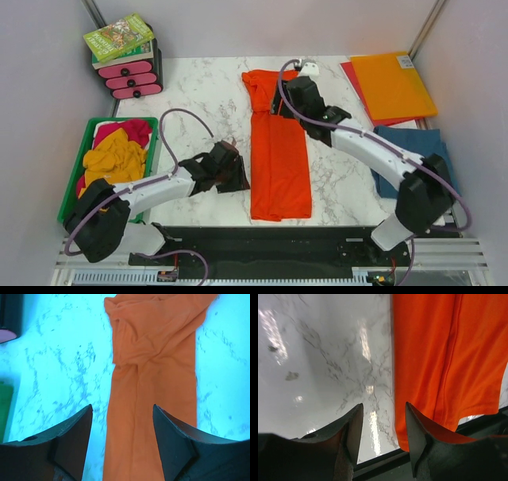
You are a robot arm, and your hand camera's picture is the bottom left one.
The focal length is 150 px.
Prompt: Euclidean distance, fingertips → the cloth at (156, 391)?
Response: 8in

